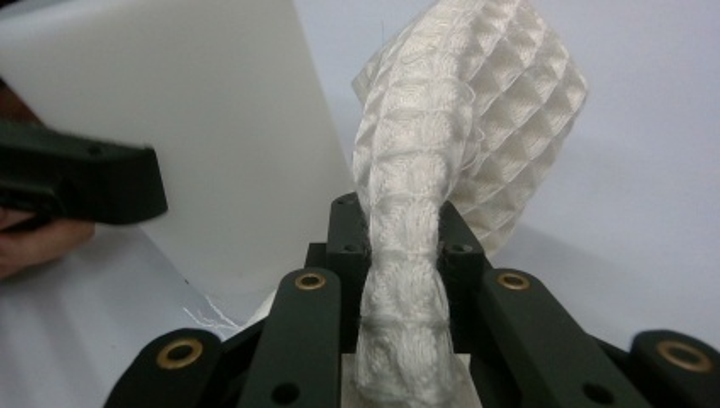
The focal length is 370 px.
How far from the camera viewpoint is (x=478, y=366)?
7.4 centimetres

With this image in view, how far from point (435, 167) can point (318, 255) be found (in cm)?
3.4

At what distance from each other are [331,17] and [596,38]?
24.2 cm

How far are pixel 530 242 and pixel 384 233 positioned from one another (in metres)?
0.112

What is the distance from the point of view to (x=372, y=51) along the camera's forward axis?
31.2 centimetres

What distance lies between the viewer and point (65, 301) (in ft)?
0.642

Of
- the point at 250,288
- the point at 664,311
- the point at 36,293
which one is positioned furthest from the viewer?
the point at 36,293

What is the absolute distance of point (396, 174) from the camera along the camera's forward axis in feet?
0.270

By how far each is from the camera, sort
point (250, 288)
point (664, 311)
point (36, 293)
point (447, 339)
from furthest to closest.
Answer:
point (36, 293) → point (250, 288) → point (664, 311) → point (447, 339)

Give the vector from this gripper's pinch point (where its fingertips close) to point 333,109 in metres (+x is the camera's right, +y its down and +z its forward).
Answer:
(-0.027, -0.074, 0.154)

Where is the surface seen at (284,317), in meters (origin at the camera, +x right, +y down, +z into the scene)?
(-0.012, 0.019, 0.061)

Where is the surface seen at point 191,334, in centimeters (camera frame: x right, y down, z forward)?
(-2.7, 2.1, 5.9)

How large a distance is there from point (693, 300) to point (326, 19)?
36.5 cm

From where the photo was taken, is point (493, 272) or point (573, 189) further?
point (573, 189)

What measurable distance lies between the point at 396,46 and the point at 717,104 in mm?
207

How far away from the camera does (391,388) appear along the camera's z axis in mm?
69

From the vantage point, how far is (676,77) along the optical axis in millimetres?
218

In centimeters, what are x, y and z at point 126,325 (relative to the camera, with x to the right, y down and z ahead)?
(-11.3, 5.9, 17.8)

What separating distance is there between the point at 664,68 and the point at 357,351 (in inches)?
10.42

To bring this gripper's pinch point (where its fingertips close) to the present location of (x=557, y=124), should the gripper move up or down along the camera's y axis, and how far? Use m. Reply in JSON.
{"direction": "up", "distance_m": 0.030}

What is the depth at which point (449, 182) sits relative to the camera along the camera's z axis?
3.26 inches

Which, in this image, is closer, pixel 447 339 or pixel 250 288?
pixel 447 339

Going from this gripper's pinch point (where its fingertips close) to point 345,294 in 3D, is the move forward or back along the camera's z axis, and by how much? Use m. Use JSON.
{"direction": "back", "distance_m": 0.033}

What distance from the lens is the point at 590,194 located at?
6.88 inches

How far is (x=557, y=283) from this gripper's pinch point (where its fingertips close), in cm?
8.6

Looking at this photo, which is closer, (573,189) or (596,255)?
(596,255)

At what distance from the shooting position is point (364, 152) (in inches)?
3.68
